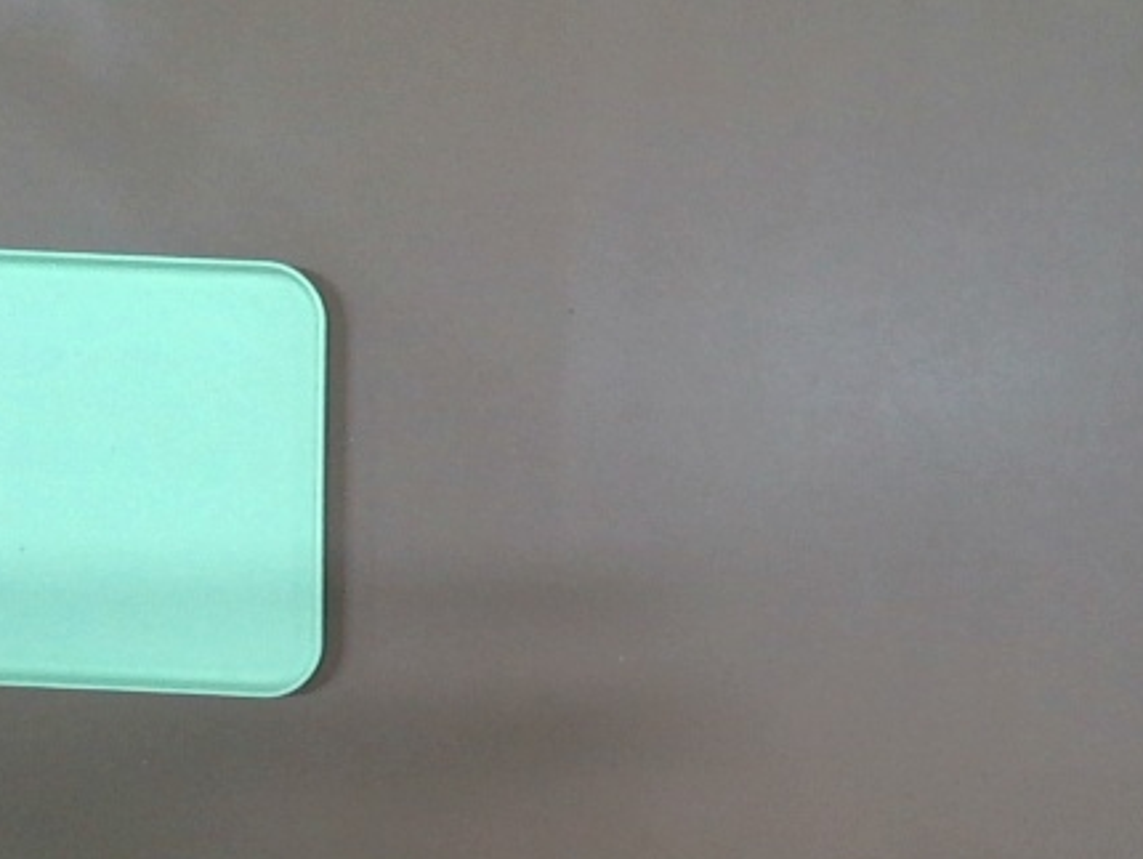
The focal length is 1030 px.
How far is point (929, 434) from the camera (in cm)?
63.2
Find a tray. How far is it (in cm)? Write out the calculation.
Location: (94, 432)
Opposite edges: (78, 688), (96, 257)
Size in pixels = √((96 − 78)² + (688 − 257)²) = 431 px
Physical size ≈ 26.6 cm
Depth = focal length × physical size ÷ size in pixels = 1030 × 26.6 ÷ 431 = 63.6 cm
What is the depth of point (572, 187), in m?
0.617
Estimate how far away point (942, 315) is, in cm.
62.5
